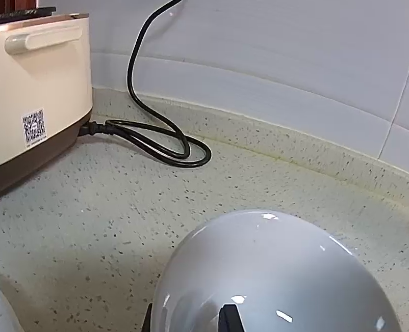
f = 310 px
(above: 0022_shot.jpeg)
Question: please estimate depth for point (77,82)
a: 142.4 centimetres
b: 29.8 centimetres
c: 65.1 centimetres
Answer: b: 29.8 centimetres

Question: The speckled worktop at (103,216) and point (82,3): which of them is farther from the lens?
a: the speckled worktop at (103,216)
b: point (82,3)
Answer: b: point (82,3)

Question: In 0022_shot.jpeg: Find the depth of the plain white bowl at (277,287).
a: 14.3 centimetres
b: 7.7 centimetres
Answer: a: 14.3 centimetres

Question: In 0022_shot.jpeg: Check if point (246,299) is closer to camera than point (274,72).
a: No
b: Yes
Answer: b: Yes

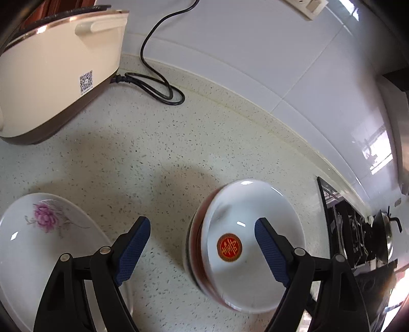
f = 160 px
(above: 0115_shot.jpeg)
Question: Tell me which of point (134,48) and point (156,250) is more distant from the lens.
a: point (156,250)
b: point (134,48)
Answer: b: point (134,48)

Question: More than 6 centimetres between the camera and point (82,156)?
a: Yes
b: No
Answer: a: Yes

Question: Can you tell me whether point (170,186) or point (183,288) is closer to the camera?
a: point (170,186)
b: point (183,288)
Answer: b: point (183,288)

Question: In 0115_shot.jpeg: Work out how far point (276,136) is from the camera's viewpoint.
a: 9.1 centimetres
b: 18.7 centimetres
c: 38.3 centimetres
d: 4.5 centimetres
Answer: c: 38.3 centimetres

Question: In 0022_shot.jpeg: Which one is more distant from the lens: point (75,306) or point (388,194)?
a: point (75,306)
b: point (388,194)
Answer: b: point (388,194)

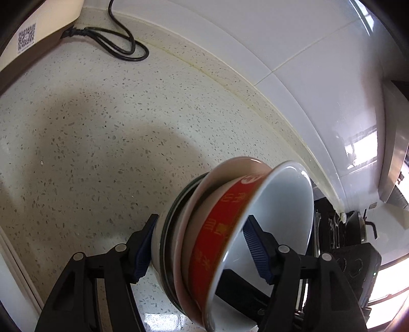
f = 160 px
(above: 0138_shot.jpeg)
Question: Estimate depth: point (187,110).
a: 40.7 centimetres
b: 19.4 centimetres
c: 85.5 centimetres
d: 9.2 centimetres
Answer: b: 19.4 centimetres

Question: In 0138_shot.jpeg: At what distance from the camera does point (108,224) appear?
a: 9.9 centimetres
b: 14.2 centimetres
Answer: a: 9.9 centimetres

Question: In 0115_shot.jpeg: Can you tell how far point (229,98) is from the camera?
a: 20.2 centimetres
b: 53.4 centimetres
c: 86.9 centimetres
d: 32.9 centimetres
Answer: d: 32.9 centimetres

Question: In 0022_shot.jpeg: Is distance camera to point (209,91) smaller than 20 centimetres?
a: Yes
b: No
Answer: b: No

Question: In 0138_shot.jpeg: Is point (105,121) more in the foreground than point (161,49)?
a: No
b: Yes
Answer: b: Yes

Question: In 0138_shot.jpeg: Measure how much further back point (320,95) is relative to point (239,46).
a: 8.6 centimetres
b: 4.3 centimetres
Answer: b: 4.3 centimetres

